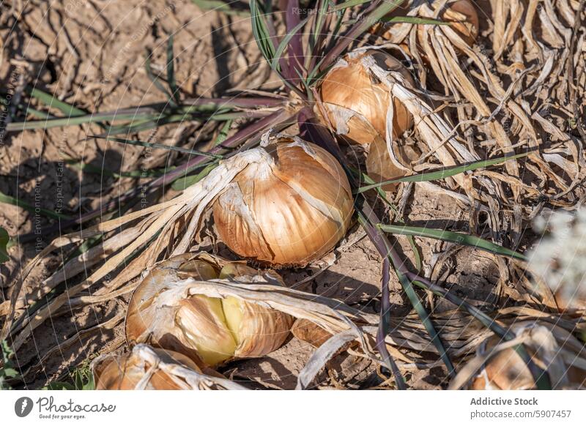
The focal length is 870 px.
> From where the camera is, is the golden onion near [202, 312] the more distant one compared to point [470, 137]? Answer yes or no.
No.
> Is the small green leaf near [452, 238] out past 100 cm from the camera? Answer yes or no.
No.
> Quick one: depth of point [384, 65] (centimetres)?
57.4 cm.
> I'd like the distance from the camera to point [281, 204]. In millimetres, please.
502 mm.
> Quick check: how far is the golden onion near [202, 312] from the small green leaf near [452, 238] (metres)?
0.150 m.
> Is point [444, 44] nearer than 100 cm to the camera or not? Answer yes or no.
Yes.
